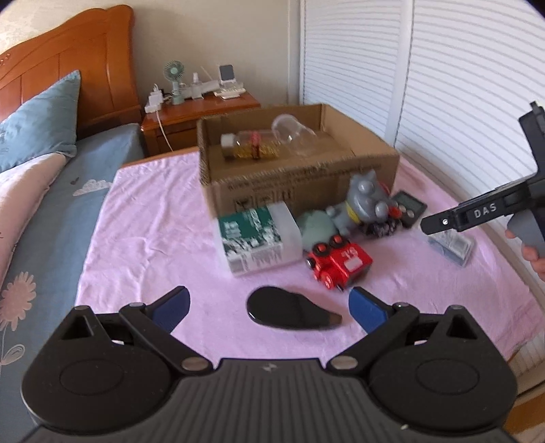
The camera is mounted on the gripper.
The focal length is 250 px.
Measure the wooden nightstand near (201,109) to the red toy car near (339,261), straight line.
Answer: About 0.886 m, straight-line.
the red toy car, width
Answer: I'd say 0.055 m.
I'm trying to tell which is farther from the camera, the red toy car or the wooden nightstand.
Answer: The wooden nightstand sits farther back.
hey which is further back, the green-white box near (255,235) or the open cardboard box near (307,191)
Answer: The open cardboard box lies farther out.
